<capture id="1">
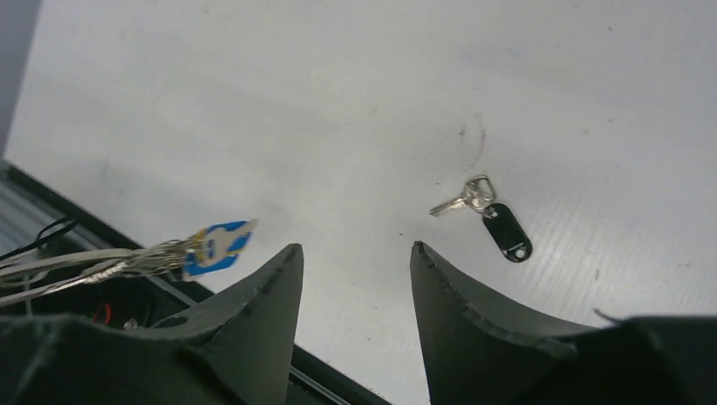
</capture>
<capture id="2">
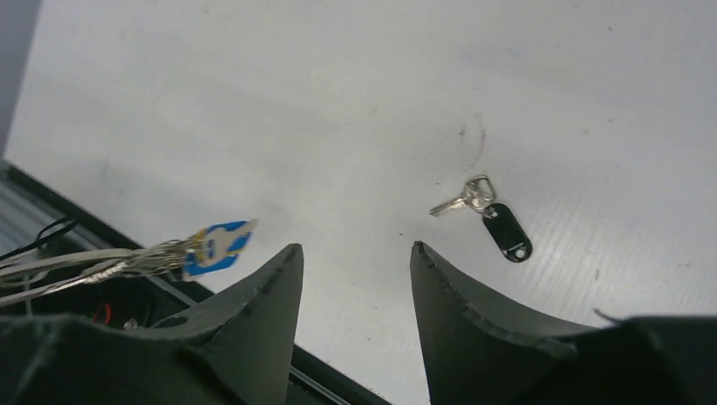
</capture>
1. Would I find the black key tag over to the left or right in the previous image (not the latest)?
Right.
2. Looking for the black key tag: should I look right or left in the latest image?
Right.
